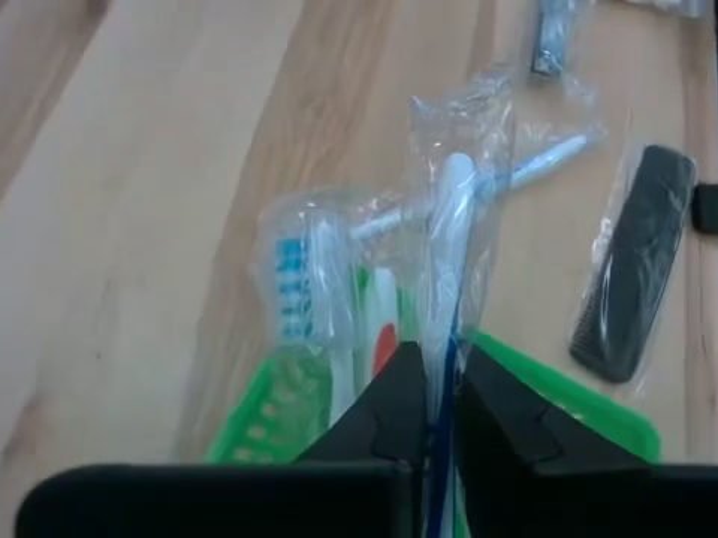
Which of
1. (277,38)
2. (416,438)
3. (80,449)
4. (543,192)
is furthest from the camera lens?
(277,38)

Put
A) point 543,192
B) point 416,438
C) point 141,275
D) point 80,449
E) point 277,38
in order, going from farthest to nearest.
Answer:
point 277,38 → point 543,192 → point 141,275 → point 80,449 → point 416,438

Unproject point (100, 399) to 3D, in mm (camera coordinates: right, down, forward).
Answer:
(-94, 48, 184)

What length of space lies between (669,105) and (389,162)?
16.0cm

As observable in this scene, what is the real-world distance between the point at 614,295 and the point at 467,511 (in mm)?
161

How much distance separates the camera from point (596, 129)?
0.240 m

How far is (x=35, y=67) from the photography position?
9.12 inches

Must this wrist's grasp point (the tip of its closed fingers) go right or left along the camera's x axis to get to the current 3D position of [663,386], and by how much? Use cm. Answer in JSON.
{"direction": "right", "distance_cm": 11.2}

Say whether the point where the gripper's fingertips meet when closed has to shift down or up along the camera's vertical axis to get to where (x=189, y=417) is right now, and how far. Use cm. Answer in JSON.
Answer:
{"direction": "down", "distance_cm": 3.5}

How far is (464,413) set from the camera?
0.081 meters

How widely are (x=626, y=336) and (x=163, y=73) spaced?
0.242 m

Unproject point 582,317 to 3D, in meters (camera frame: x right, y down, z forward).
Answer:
(0.098, 0.021, 0.205)

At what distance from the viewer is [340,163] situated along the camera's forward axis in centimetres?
22.4

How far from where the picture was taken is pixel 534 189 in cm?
22.5

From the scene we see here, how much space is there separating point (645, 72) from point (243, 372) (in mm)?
260

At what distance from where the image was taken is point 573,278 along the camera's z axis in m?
0.211

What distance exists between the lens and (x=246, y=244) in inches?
8.20

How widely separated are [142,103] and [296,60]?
75 mm

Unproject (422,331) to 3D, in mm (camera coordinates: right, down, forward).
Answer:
(13, 13, 99)

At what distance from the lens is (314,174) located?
0.727 feet

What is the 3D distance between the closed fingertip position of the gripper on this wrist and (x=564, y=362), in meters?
0.114

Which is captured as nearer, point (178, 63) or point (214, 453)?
point (214, 453)

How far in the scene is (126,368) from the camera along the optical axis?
189 mm

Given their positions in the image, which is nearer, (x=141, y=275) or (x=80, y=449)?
(x=80, y=449)

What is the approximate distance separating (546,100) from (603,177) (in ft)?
0.163

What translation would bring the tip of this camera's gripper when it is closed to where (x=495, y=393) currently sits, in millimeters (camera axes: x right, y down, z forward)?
(2, 0, -34)
